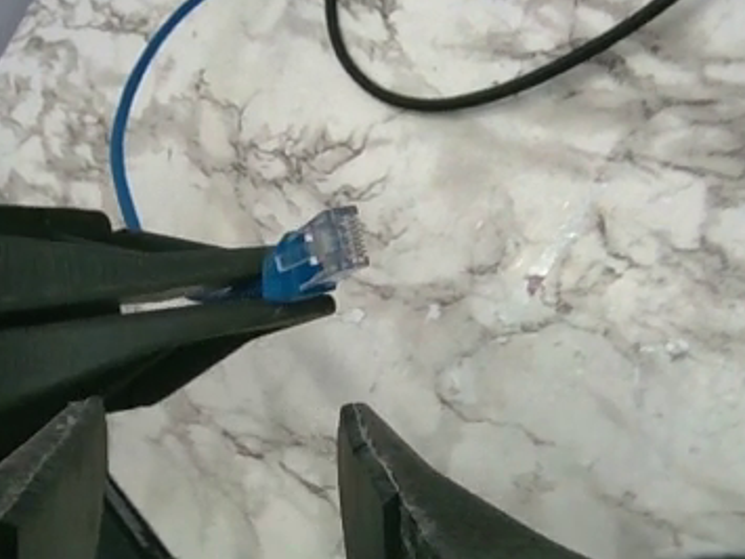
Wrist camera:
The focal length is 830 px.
Measured left/right from the fingertips, the plug at (x=324, y=251) sits 1.8 cm to the right.
The gripper's remaining advance to be level with the plug at (x=324, y=251) is 2.7 cm.
